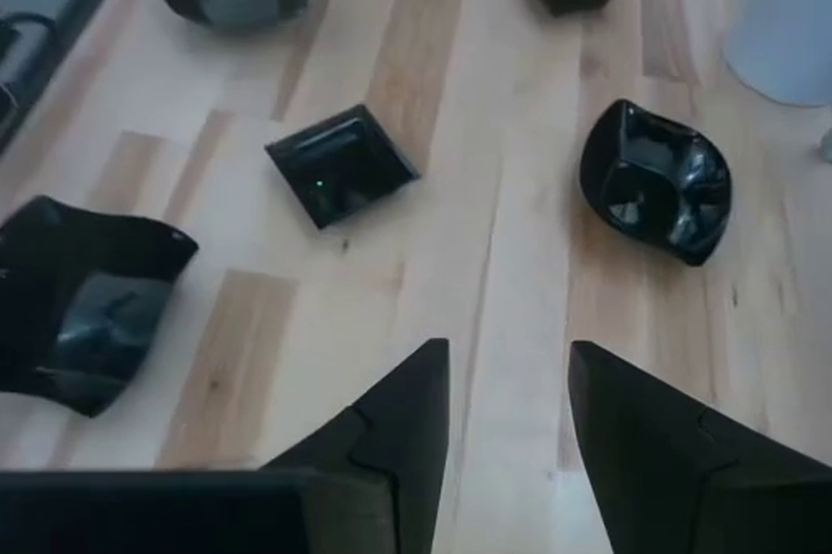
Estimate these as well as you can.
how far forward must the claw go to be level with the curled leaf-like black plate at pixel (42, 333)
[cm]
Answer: 12.0 centimetres.
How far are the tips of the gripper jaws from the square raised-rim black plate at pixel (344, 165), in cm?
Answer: 22.0 centimetres.
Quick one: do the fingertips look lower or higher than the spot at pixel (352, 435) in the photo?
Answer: Higher.
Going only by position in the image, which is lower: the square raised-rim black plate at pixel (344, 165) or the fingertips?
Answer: The fingertips.
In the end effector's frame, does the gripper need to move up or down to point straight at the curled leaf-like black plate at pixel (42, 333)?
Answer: Down.
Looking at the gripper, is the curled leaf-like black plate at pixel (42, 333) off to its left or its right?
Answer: Left.
